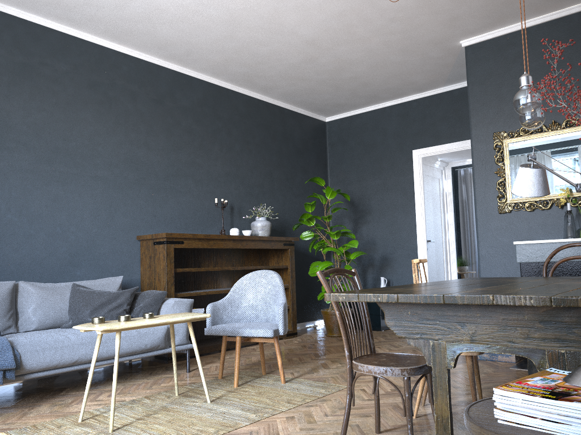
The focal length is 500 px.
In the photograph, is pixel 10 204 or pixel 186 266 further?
pixel 186 266

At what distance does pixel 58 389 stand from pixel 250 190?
10.4 feet

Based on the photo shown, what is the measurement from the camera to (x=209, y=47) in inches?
195

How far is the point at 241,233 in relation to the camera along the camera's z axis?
5921 mm

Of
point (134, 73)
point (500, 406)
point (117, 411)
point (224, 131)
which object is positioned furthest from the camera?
point (224, 131)

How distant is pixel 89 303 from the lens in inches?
149

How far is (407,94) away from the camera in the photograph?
6500 mm

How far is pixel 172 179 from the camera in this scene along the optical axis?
17.1 feet

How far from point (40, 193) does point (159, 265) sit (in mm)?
1170

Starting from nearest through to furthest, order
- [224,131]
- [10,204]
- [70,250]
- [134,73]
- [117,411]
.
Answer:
[117,411] < [10,204] < [70,250] < [134,73] < [224,131]

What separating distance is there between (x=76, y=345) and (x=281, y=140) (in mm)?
4013

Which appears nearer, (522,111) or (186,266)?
(522,111)

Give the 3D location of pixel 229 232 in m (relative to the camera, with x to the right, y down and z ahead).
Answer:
(-0.70, 0.08, 5.77)

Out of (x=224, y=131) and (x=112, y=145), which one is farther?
(x=224, y=131)

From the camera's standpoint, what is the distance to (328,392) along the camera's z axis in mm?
3286

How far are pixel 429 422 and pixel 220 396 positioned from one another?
53.2 inches

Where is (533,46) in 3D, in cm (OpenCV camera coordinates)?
(221, -163, 458)

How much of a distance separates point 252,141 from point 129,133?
1725mm

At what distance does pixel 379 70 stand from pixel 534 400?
16.5 feet

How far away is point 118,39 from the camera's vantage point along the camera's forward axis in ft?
15.4

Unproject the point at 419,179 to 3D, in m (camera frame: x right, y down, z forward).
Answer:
(1.65, -0.59, 6.43)

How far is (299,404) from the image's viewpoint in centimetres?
302

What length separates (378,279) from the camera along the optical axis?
6789mm
